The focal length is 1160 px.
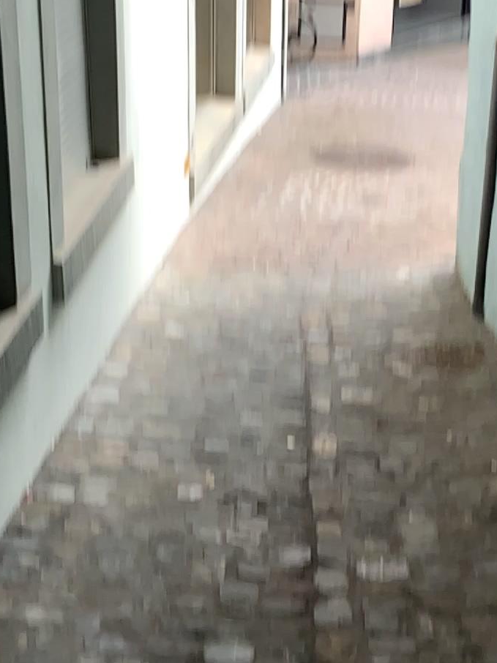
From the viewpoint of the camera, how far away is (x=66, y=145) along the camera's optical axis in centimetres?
366

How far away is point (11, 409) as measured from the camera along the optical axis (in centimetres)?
305

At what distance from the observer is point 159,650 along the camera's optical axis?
8.48ft

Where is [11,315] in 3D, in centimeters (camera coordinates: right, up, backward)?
(-59, 4, -296)

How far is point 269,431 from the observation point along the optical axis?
12.0 feet

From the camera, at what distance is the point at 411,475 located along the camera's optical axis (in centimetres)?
339

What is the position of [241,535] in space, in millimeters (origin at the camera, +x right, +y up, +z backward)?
(-15, -522, -3049)

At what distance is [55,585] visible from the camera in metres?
2.78

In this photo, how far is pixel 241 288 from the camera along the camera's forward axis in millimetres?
4754

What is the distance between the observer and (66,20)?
371cm

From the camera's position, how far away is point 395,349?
13.9 ft
